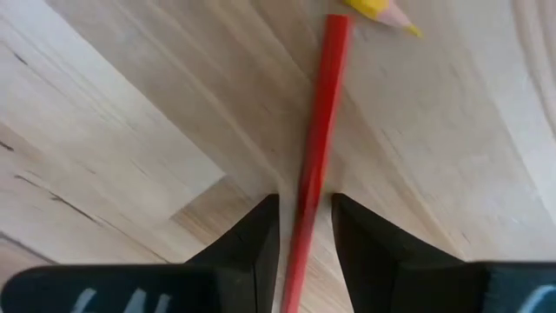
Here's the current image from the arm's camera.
What distance separates point (363, 203) from the camera?
=> 108 mm
What is the depth value of point (370, 166)?
=> 101 mm
For this image, determine the depth of the red pencil near (317, 130).
=> 94 mm
What is the distance between point (223, 149) and the red pencil near (317, 130), measured point to point?
=> 33 mm
How long would a straight line from point (363, 203) to point (88, 144) be?
=> 102 mm
How far does point (445, 53) lie from the point of view of this shot?
=> 84 mm
is point (223, 149) further away than 200 mm from cam
=> nope
Can you measure point (445, 53) to point (370, 166)?
=> 42 mm
